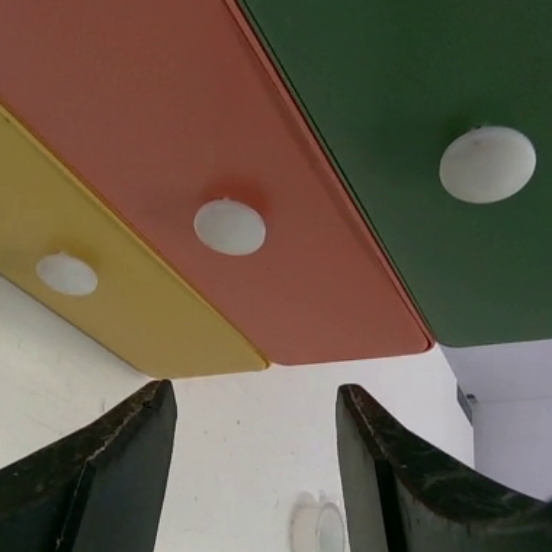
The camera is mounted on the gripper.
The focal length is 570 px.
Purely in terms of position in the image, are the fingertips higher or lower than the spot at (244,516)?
higher
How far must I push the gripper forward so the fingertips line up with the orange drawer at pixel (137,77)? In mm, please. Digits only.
51
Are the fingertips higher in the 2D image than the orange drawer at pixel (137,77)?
no
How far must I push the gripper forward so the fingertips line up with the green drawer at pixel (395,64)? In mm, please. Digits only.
36
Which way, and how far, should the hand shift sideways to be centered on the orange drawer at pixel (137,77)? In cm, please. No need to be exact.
3 to the left
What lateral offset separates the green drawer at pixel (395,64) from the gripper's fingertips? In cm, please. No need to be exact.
3 to the right
